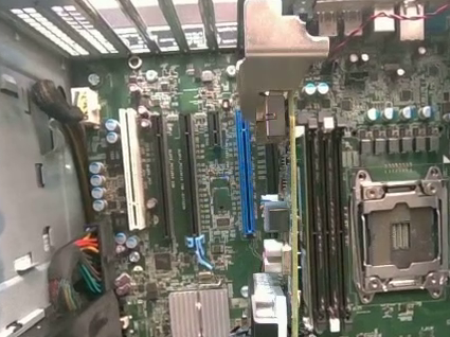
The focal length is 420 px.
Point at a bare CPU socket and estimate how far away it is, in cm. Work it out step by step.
Location: (399, 236)
Edge pixels: (397, 181), (403, 289)
Span in pixels = √((403 − 397)² + (289 − 181)²) = 108 px
Real span ≈ 8.3 cm
Depth = focal length × real span / span in pixels = 420 × 8.3 / 108 = 32.3 cm
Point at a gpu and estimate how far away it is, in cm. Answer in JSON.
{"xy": [272, 325], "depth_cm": 12.5}
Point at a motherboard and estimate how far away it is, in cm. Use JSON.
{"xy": [221, 205], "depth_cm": 31.4}
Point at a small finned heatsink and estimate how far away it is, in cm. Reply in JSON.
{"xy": [197, 316], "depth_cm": 31.7}
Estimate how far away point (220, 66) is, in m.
0.305
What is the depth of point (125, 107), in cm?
30.5
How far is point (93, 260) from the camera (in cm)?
29.0
